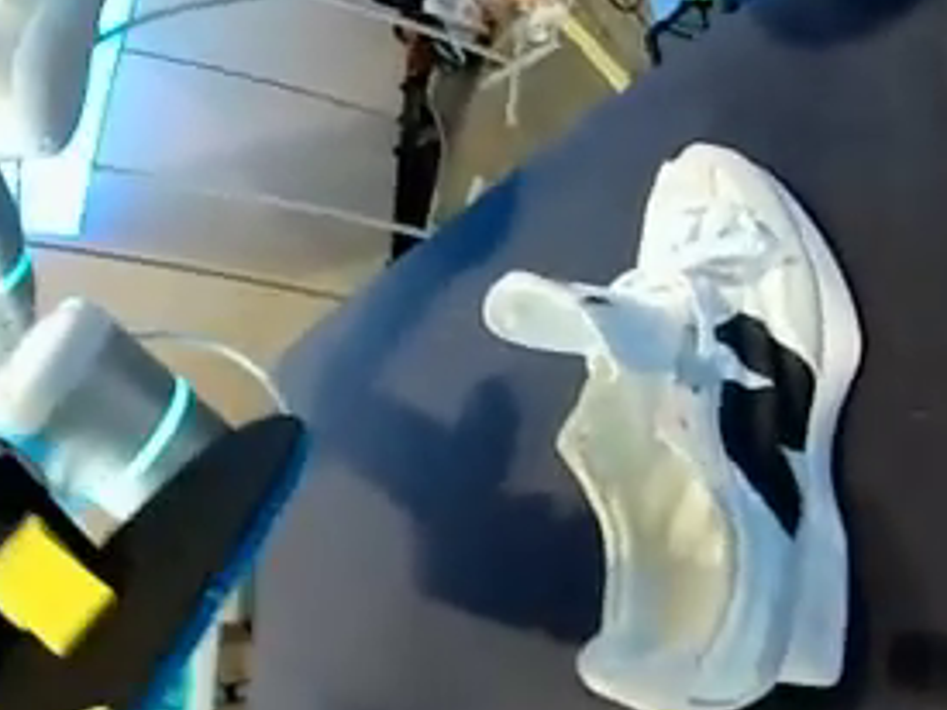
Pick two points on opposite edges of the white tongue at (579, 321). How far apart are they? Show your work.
Physical size ≈ 8.2 cm
Endpoints: (483, 300), (678, 344)
Size in pixels = √((678 − 483)² + (344 − 300)²) = 200 px
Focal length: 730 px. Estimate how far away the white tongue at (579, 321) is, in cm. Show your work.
Depth = focal length × physical size ÷ size in pixels = 730 × 8.2 ÷ 200 = 29.9 cm
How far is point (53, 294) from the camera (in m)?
2.069
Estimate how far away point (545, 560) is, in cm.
50.6
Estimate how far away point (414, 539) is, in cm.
69.1
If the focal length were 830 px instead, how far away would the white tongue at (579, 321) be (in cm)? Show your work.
Depth = focal length × physical size ÷ size in pixels = 830 × 8.2 ÷ 200 = 34.0 cm
